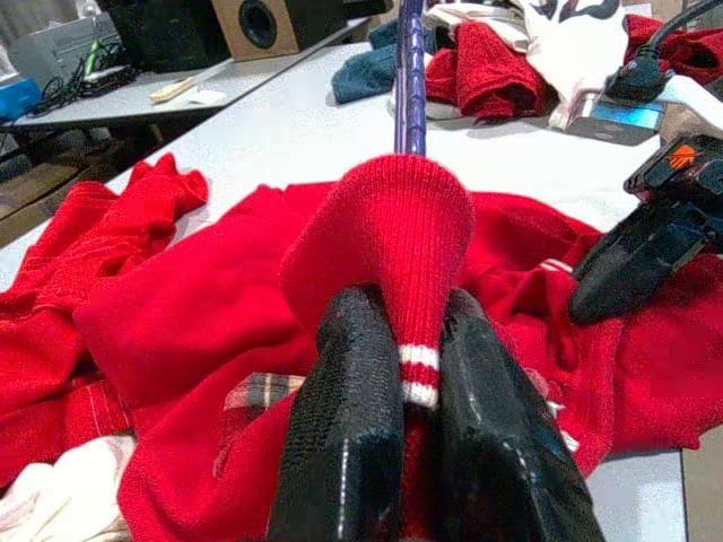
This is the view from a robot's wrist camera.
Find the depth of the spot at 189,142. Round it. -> 0.70 m
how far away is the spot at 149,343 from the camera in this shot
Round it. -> 0.23 m
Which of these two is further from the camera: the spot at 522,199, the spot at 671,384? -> the spot at 522,199
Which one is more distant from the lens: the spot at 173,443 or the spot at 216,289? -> the spot at 216,289
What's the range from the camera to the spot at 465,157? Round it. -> 0.46 m
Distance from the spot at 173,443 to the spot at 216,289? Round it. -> 0.08 m
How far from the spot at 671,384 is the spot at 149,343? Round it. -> 0.26 m
